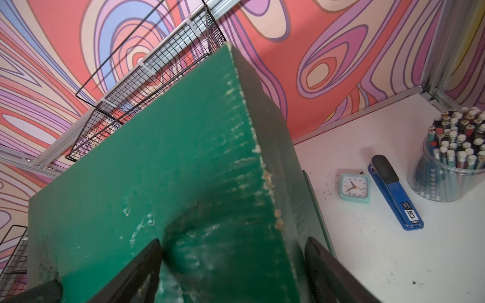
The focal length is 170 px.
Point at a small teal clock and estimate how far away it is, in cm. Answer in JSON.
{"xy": [354, 183], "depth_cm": 42.9}
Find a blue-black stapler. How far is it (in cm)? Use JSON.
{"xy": [381, 171], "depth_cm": 38.4}
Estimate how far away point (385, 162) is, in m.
0.387
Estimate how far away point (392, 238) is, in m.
0.367
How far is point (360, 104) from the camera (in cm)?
51.4
